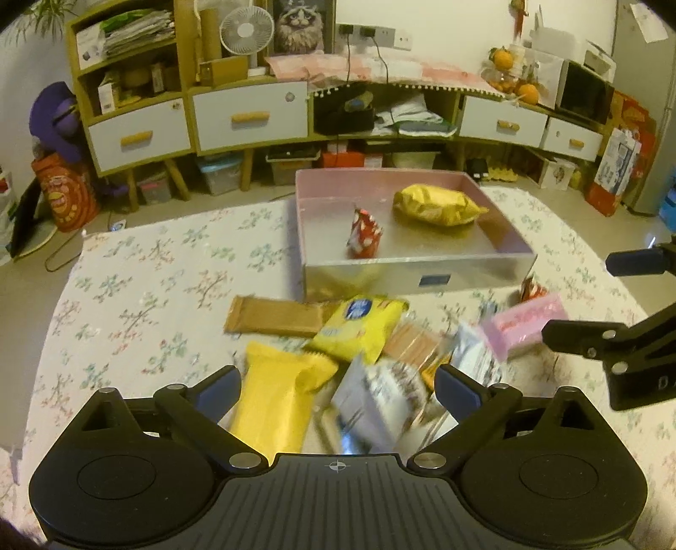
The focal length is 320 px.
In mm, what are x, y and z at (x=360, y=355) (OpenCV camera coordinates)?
(13, 41, 202)

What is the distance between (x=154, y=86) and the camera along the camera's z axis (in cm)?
79.3

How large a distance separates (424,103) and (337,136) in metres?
0.37

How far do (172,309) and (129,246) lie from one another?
0.15 meters

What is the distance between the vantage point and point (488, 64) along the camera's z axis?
41.27 inches

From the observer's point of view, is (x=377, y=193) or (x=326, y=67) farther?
(x=326, y=67)

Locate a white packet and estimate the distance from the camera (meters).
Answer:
[376,402], 0.172 meters

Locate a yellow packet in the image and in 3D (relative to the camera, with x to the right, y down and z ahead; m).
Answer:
(275, 402), at (-0.042, 0.071, 0.193)

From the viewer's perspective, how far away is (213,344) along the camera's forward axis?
0.877 feet

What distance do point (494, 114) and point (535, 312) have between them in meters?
1.12

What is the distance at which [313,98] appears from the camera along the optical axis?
871 mm

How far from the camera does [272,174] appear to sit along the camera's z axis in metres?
1.09

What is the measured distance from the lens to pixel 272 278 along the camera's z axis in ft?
1.07

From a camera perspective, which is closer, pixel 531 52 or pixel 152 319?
pixel 152 319

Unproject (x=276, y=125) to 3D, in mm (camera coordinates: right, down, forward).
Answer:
(-206, -543, 910)

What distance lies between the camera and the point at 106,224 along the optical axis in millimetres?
945

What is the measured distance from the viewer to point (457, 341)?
0.24 metres

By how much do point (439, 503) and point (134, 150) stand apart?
1171mm

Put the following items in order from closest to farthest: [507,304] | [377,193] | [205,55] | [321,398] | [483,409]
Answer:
[483,409], [321,398], [507,304], [377,193], [205,55]
